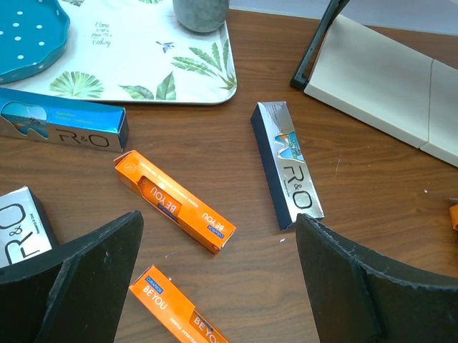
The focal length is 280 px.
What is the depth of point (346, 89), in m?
0.49
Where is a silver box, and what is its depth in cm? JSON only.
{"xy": [295, 196], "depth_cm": 35.9}
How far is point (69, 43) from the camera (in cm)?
43.2
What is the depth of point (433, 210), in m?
0.45
